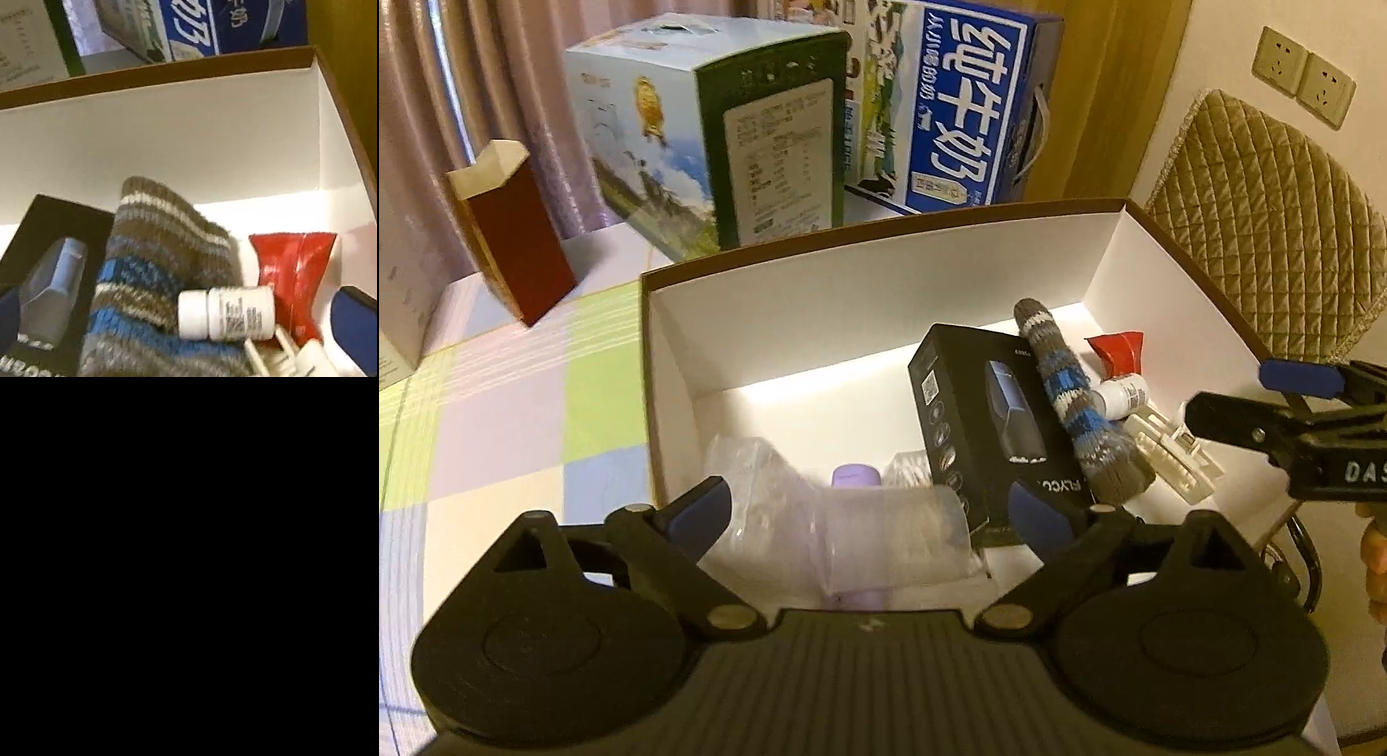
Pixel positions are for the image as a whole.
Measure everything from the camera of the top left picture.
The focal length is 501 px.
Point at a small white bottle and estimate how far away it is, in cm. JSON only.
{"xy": [227, 314], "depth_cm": 23.5}
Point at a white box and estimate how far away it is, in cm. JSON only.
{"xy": [71, 138], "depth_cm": 31.5}
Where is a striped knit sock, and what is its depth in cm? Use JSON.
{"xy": [151, 297], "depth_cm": 23.9}
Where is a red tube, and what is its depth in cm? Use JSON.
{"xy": [294, 270], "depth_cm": 26.2}
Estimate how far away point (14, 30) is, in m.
0.386
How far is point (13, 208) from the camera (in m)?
0.362
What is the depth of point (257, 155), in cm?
32.0
